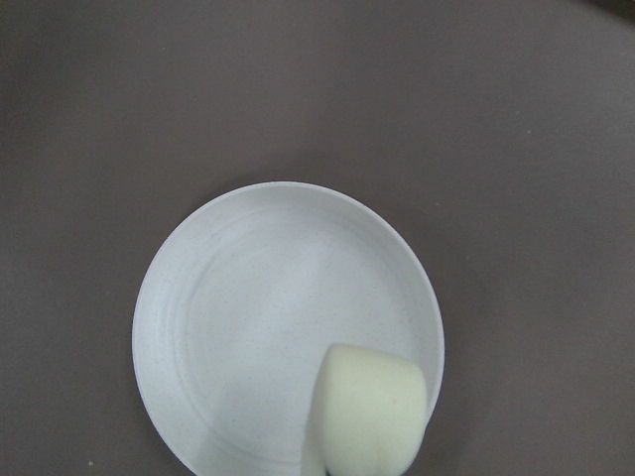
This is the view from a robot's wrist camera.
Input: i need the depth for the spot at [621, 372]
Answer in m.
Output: approx. 0.268 meters
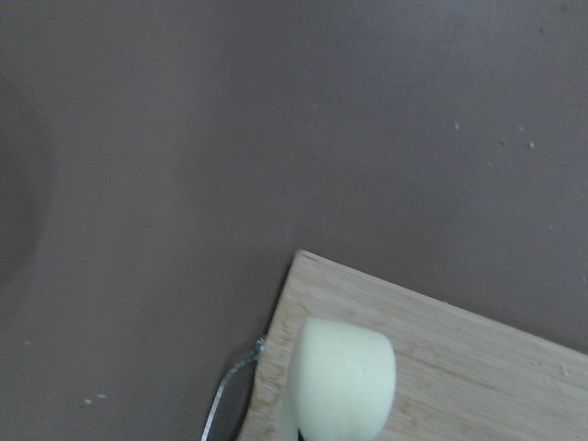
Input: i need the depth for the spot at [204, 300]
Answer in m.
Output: approx. 0.295 meters
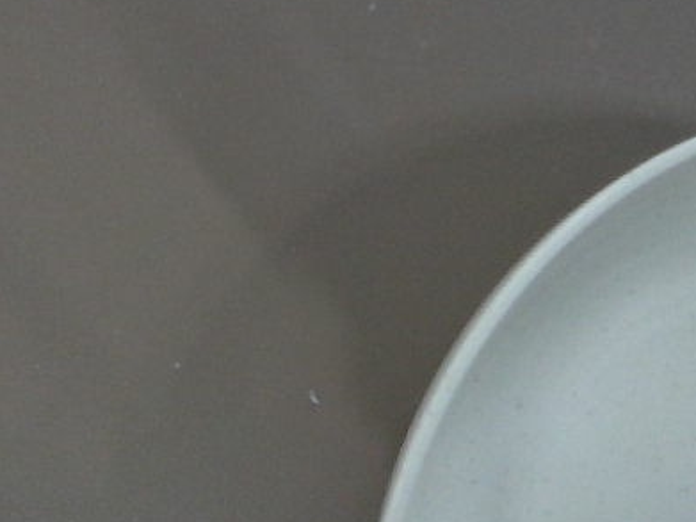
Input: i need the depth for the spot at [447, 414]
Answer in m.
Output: approx. 0.181 meters
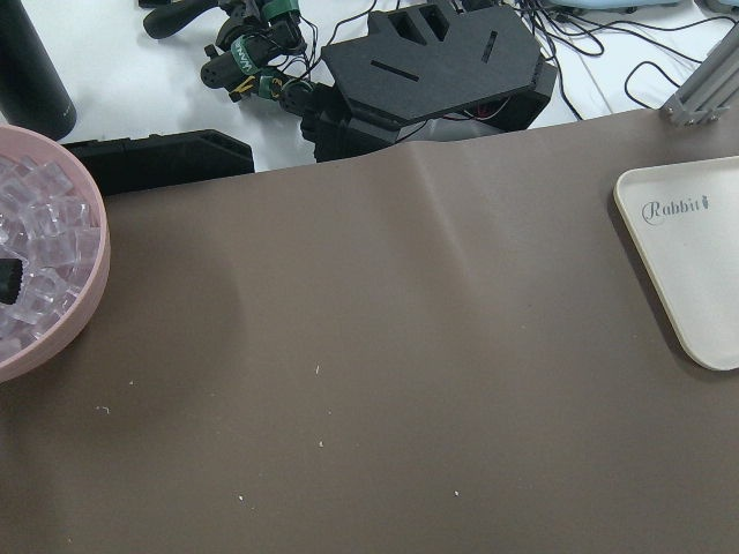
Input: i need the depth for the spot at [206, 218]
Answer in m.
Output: approx. 0.487 meters
